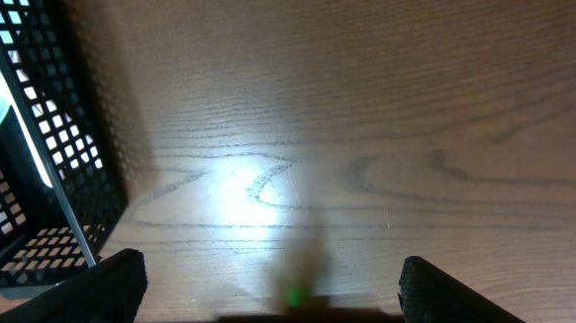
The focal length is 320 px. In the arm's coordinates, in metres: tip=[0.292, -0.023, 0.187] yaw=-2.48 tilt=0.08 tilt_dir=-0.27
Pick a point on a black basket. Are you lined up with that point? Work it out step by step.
Black basket: at (34, 227)
Going straight down, the gripper lands at: (282, 117)
Gap right in the image ≈ -0.255 m
Gap up in the image ≈ -0.117 m
Image right, in the arm's axes = (cos(yaw), sin(yaw)) = (cos(-2.48), sin(-2.48)) = (-0.789, -0.614)
Image up, in the arm's axes = (-sin(yaw), cos(yaw)) = (0.614, -0.789)
Move = gap right × image right + gap up × image up = -0.255 × (-0.789, -0.614) + (-0.117) × (0.614, -0.789) = (0.129, 0.249) m
New position = tip + move = (0.292, -0.023) + (0.129, 0.249) = (0.421, 0.226) m
Distance to move = √(0.129² + 0.249²) = 0.280 m
Lined up (within 0.02 m)? 0.280 ≥ 0.02, so no
